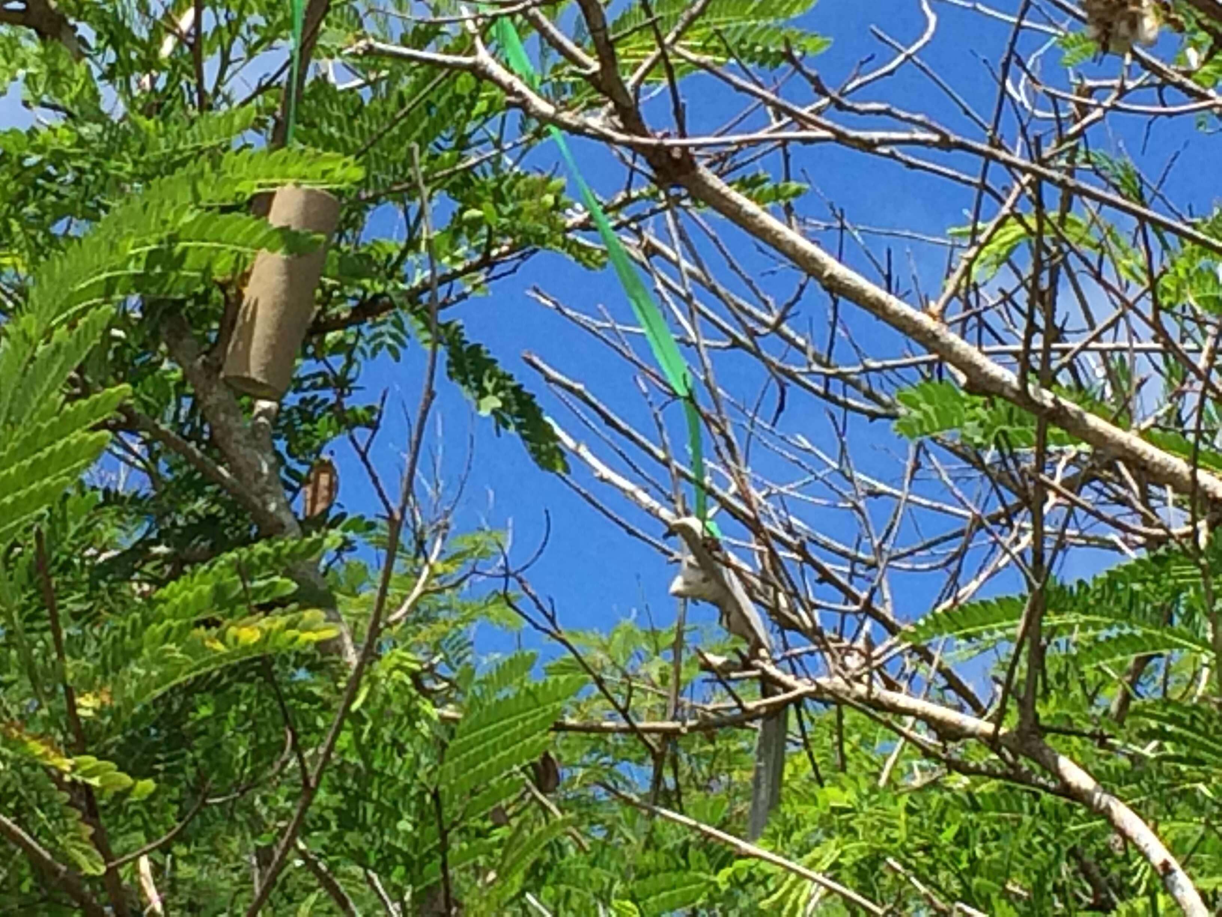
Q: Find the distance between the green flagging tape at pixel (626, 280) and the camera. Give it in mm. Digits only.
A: 1201
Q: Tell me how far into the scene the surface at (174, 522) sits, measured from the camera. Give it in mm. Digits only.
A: 1352
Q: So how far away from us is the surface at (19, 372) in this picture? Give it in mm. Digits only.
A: 943
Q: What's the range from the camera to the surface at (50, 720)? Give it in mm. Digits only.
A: 969
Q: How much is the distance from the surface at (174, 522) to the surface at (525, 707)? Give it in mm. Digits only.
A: 371
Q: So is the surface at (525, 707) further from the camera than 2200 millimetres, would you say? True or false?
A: False
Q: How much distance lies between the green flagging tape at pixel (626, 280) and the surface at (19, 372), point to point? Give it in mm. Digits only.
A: 369
